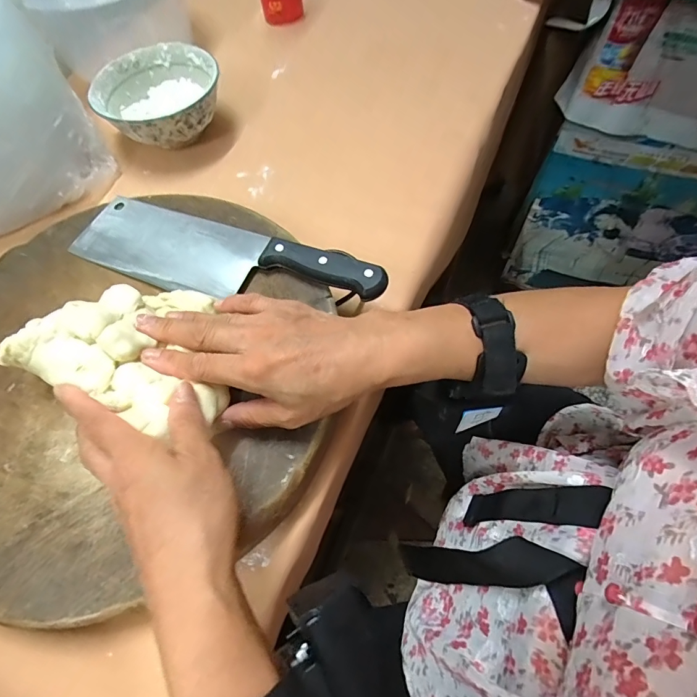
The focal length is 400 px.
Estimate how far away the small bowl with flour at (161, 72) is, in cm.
49.3
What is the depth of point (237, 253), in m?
0.345
